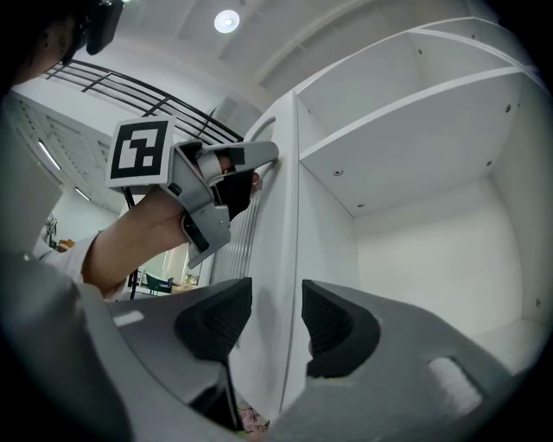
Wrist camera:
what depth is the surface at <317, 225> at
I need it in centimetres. Approx. 17 centimetres.
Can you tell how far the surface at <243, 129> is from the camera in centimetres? Approx. 308 centimetres.
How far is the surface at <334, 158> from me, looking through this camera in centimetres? Approx. 16 centimetres.
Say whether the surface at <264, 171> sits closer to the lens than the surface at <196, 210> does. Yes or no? No.
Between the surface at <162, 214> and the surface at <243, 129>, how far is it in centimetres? Approx. 393 centimetres.
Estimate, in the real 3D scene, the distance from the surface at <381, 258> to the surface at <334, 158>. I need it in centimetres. Approx. 23 centimetres.
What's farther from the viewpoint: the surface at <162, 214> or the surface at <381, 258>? The surface at <381, 258>.
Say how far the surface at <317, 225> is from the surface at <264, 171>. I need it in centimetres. Approx. 12 centimetres.
